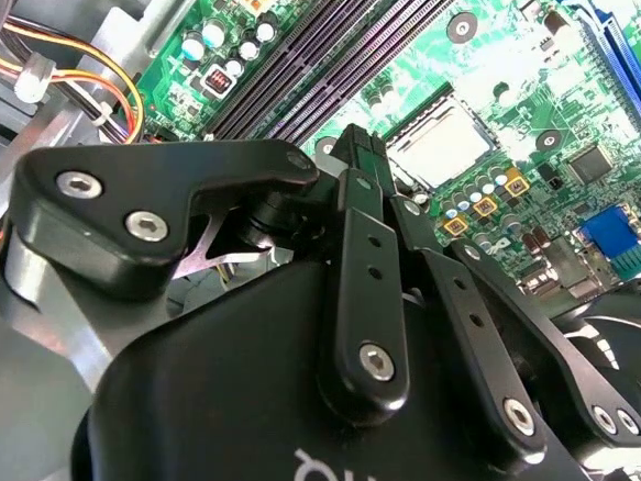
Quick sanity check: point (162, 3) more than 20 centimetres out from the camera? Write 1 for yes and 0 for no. 0
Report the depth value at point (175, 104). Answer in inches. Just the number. 7.3
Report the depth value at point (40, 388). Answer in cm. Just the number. 20.7
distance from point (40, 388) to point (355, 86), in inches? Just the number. 7.9
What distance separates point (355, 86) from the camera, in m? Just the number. 0.177
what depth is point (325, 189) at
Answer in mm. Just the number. 123
